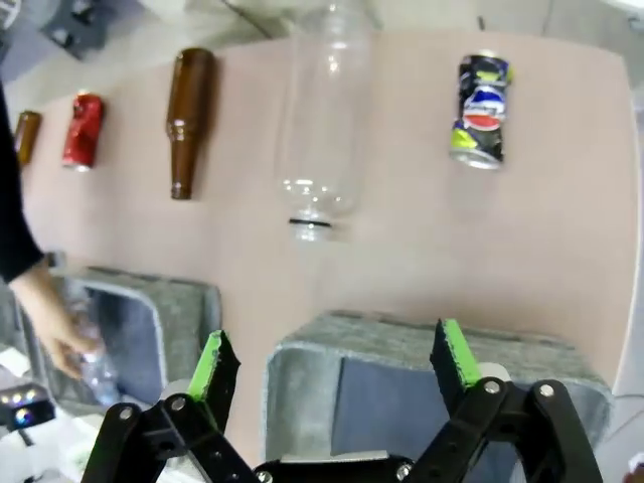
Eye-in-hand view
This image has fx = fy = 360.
Between the point at (457, 187) and the point at (299, 308), the one more in the foreground is the point at (457, 187).
Looking through the camera, the point at (463, 78) is about 300 mm away.
The z-distance from the camera to the point at (449, 64) is 338 mm.
Straight-line distance, the point at (299, 308) to the point at (502, 262): 213 mm.
In this image, the depth of the point at (478, 298) is roughly 328 mm.
Along the camera's viewing axis, the point at (372, 269) is 362 mm out.
